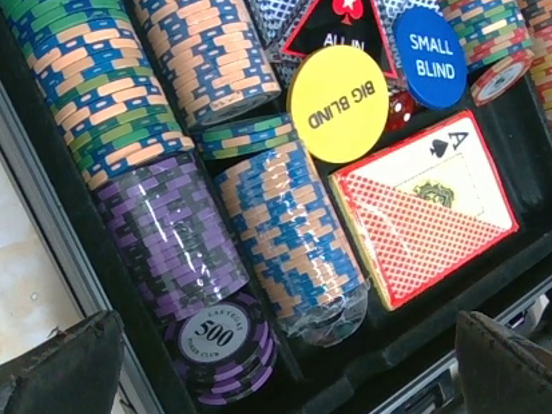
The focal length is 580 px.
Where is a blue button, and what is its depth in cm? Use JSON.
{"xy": [429, 48], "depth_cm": 26.9}
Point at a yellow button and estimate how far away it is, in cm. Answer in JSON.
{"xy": [338, 88], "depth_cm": 23.7}
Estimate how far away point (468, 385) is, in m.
0.139
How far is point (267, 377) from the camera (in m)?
0.221
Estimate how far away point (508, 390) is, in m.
0.114
